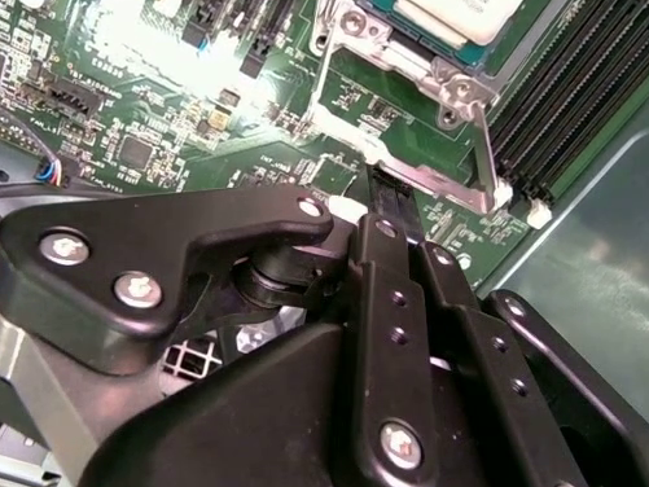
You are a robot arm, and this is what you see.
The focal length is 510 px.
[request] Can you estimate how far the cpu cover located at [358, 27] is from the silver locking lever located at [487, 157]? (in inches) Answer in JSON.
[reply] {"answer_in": 2.6}
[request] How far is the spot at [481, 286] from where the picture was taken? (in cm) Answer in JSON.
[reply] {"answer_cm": 24.2}
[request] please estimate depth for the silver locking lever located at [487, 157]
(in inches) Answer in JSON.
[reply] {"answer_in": 7.4}
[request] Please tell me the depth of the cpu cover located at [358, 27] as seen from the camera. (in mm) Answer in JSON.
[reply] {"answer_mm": 172}
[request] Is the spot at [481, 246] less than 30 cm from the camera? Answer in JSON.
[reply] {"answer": true}
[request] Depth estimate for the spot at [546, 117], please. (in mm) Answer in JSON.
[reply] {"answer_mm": 193}
